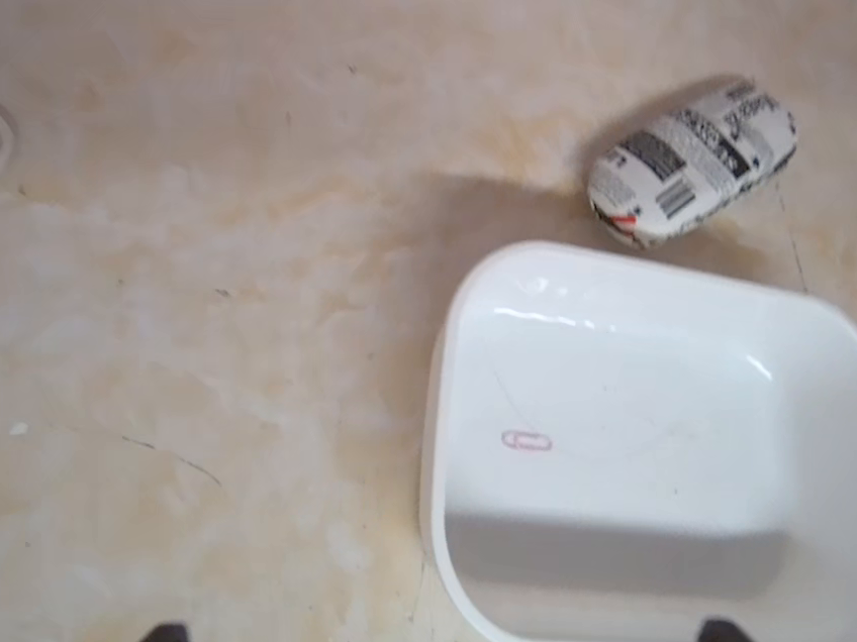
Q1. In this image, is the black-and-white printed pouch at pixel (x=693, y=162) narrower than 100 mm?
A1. Yep

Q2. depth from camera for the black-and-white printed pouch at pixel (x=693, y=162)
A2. 394 mm, roughly.

